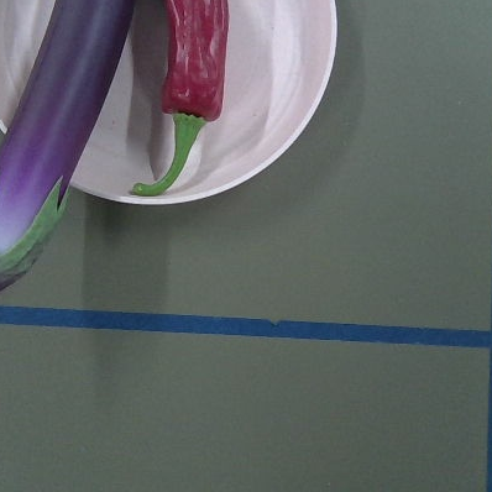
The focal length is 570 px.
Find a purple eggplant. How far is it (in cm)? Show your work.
Location: (16, 207)
Edges: (19, 104), (91, 130)
Span in the image = √((91 - 19)² + (130 - 104)²) = 77 px
True span ≈ 3.6 cm
Distance = focal length × true span / span in the image = 570 × 3.6 / 77 = 26.6 cm
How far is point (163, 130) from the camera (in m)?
0.330
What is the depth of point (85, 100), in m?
0.283
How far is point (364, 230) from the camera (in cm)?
33.9
